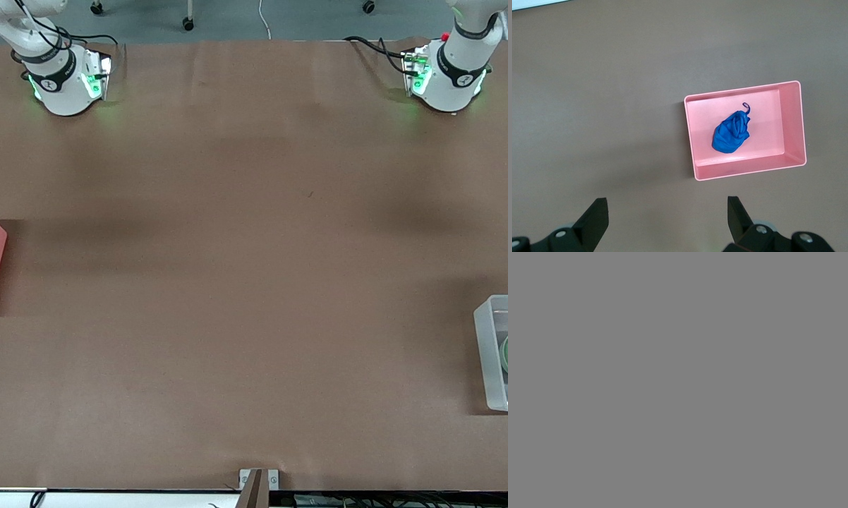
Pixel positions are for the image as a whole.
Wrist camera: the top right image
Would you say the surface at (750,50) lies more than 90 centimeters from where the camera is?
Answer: nope
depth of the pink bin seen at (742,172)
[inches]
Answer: Around 23.1 inches.
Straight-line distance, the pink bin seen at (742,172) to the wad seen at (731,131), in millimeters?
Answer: Close to 125 millimeters.
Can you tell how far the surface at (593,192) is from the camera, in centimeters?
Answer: It's 67.9 centimeters away.
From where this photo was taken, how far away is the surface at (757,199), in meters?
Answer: It's roughly 0.688 meters from the lens.
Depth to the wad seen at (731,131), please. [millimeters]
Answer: It's about 631 millimeters away.
